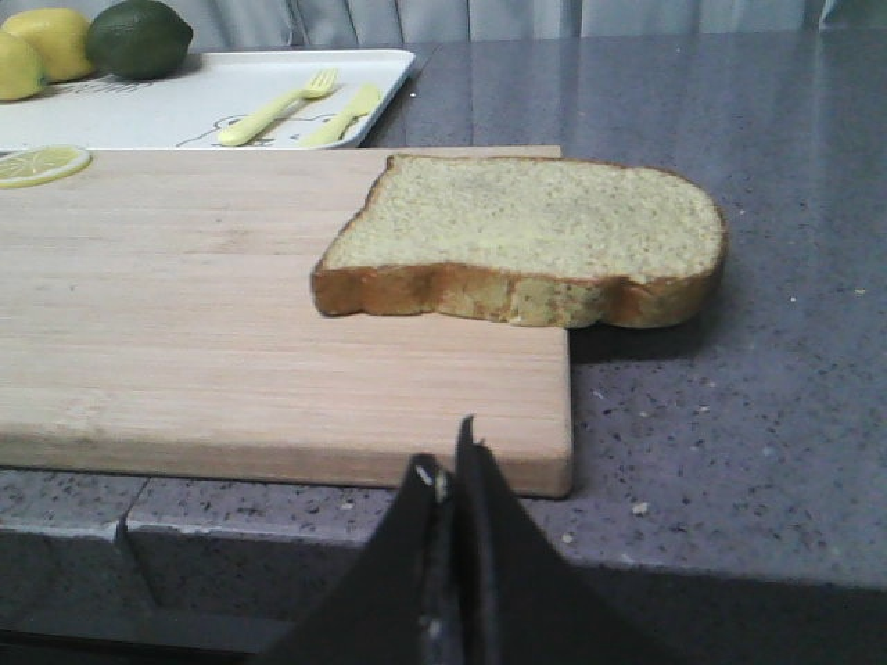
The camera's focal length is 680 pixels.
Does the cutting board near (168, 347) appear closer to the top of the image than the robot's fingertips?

Yes.

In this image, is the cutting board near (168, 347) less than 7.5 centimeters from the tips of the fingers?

No.

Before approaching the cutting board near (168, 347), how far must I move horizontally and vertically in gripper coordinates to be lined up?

9.6 centimeters left, 2.1 centimeters down.

